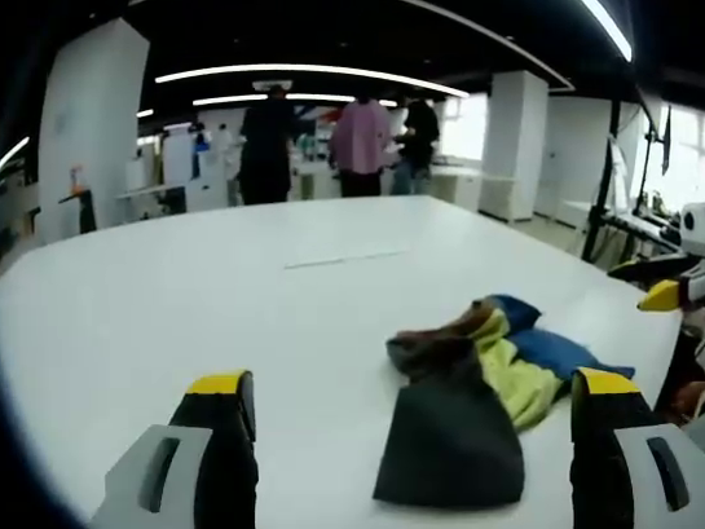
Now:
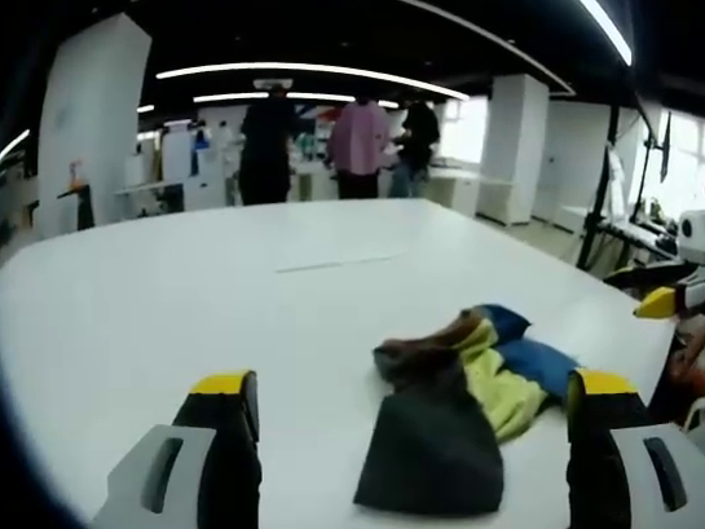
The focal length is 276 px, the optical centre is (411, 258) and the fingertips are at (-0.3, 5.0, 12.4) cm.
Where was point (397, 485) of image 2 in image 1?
[415, 479]
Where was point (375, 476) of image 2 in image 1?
[394, 470]
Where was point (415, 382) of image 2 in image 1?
[434, 371]
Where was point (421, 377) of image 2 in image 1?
[438, 366]
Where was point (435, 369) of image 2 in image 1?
[451, 359]
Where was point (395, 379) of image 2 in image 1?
[411, 371]
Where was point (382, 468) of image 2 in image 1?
[399, 462]
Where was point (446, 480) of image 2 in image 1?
[466, 471]
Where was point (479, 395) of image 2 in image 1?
[495, 384]
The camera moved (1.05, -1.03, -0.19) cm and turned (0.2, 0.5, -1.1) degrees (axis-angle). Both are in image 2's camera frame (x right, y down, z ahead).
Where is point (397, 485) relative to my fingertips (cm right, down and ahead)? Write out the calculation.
In image 1: (415, 479)
Lens distortion: too large to triangulate
Estimated depth ≈ 16.1 cm
Right of the camera ≈ -1.0 cm
Down from the camera ≈ 17.7 cm
Offset = (right, down, depth) − fingertips = (-1.0, 17.7, 16.1) − (-0.3, 5.0, 12.4) = (-0.7, 12.7, 3.7) cm
Between the fingers? no
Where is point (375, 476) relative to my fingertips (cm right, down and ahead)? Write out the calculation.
In image 1: (394, 470)
Lens distortion: too large to triangulate
Estimated depth ≈ 16.9 cm
Right of the camera ≈ -2.8 cm
Down from the camera ≈ 17.5 cm
Offset = (right, down, depth) − fingertips = (-2.8, 17.5, 16.9) − (-0.3, 5.0, 12.4) = (-2.5, 12.5, 4.5) cm
Between the fingers? no
